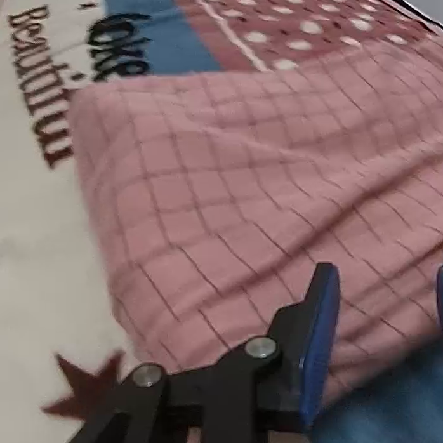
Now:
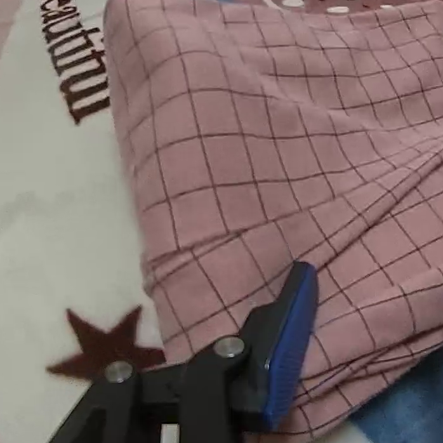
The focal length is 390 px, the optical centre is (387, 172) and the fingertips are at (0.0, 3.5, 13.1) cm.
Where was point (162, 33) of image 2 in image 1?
[119, 108]
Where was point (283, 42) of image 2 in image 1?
[230, 99]
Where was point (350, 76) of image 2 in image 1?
[296, 116]
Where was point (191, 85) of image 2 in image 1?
[142, 141]
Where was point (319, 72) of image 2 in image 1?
[266, 117]
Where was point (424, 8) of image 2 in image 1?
[371, 51]
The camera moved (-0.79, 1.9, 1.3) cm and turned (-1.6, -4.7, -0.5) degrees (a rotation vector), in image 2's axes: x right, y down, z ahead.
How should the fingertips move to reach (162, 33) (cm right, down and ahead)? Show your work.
Match in image 1: (119, 108)
Lens distortion: too large to triangulate
Depth ≈ 12.9 cm
Right of the camera ≈ -9.0 cm
Down from the camera ≈ -5.5 cm
From the fingertips = (right, down, depth) - fingertips = (-9.0, -5.5, 12.9) - (0.0, 3.5, 13.1) = (-9.0, -9.0, -0.2) cm
Is that point where the fingertips would close? no
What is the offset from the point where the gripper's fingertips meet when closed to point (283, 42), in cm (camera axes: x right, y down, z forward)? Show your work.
Match in image 1: (230, 99)
Lens distortion: large, but it has little effect on this depth
Without the rotation = (230, 99) rotated by (1.6, 4.7, 0.5) degrees = (266, 89)
Shift in y = 89 - 42 = 47 px
Pixels from centre = 89 - 172 = -83 px
Depth = (focal length * move down - pixels from centre * move ahead) / shift = (390 * 1.9 - (-83) * 1.3) / 47 = (741 - (-107.9)) / 47 = 848.9 / 47 = 18.1 cm
Right of the camera ≈ -5.2 cm
Down from the camera ≈ -6.4 cm
From the fingertips = (right, down, depth) - fingertips = (-5.2, -6.4, 18.1) - (0.0, 3.5, 13.1) = (-5.2, -9.9, 5.0) cm
Is that point where the fingertips would close? no
